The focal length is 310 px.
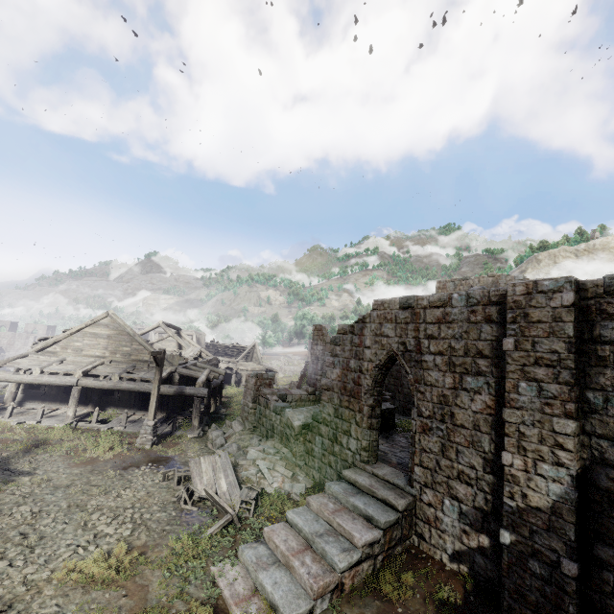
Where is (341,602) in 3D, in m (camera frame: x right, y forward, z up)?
(0.78, 7.06, -6.79)

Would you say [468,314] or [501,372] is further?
[468,314]

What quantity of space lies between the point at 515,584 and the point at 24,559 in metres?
11.3

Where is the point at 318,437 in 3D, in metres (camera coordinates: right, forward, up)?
(0.50, 12.85, -5.48)

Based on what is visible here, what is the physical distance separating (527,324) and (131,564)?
11052mm

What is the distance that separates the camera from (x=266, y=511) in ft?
33.8

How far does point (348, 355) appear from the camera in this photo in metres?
12.2

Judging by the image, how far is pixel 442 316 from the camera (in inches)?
366

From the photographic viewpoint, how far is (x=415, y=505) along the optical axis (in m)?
9.02

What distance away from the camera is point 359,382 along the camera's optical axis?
1155 centimetres

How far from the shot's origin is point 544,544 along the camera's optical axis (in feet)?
20.8

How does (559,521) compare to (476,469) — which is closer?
(559,521)

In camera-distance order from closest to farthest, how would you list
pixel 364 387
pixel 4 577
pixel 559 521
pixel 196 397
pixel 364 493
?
pixel 559 521, pixel 4 577, pixel 364 493, pixel 364 387, pixel 196 397

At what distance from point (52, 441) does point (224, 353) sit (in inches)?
1370

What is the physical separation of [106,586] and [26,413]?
49.7 feet

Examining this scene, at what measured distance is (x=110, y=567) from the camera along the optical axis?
732 centimetres

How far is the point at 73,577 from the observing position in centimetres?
684

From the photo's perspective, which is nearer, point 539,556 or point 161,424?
point 539,556

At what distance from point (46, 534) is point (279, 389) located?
12443 millimetres

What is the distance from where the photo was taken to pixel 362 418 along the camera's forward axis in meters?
11.2

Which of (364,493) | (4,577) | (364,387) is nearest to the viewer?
(4,577)

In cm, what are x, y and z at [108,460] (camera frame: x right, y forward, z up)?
(-856, 1326, -661)

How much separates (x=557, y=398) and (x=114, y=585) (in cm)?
1058
